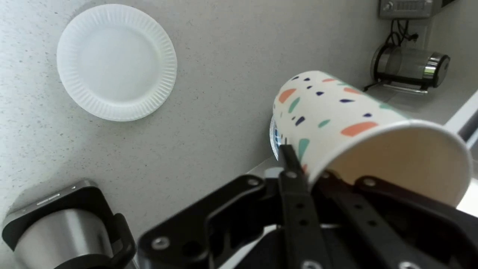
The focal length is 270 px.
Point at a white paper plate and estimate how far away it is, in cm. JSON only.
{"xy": [117, 63], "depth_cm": 55.1}
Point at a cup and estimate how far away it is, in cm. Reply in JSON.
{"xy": [329, 104], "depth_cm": 15.2}
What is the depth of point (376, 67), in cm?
120.4
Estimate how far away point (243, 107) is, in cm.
80.6
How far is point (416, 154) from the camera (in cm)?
15.6
